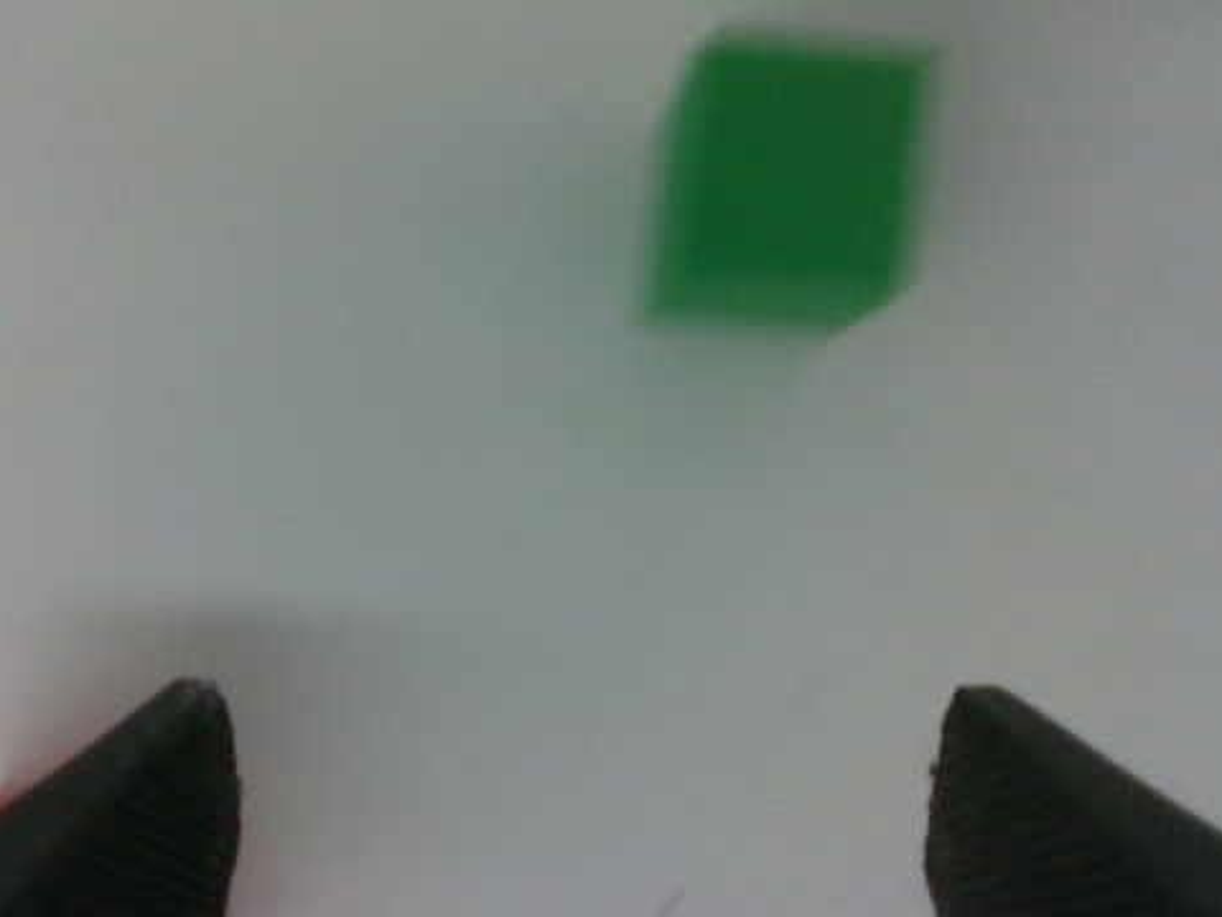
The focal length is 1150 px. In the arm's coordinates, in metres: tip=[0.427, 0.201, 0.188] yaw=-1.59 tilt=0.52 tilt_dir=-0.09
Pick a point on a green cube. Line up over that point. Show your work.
Green cube: pixel (785, 230)
Going straight down, the gripper lands at: (517, 704)
Gap right in the image ≈ 0.055 m
Gap up in the image ≈ 0.102 m
Image right, in the arm's axes = (cos(yaw), sin(yaw)) = (cos(-1.59), sin(-1.59)) = (-0.019, -1.000)
Image up, in the arm's axes = (-sin(yaw), cos(yaw)) = (1.000, -0.019)
Move = gap right * image right + gap up * image up = 0.055 * (-0.019, -1.000) + 0.102 * (1.000, -0.019) = (0.101, -0.057) m
Goal = tip + move = (0.427, 0.201) + (0.101, -0.057) = (0.528, 0.144) m
Distance to move = sqrt(0.101^2 + (-0.057)^2) = 0.116 m
Lined up already (within 0.02 m)? 0.116 >= 0.02, so no
